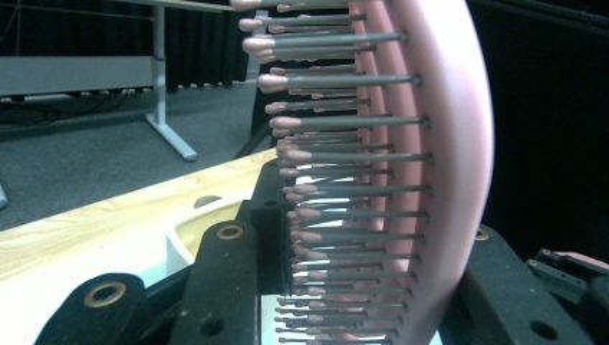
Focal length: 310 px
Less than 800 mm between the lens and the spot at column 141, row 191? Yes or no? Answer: Yes
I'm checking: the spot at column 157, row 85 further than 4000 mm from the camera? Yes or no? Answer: No
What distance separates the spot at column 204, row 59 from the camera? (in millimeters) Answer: Roughly 2202 mm
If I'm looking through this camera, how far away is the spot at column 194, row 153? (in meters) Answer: Roughly 1.570 m
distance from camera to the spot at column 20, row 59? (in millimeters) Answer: Roughly 1215 mm
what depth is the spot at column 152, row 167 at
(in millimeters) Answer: Roughly 1460 mm
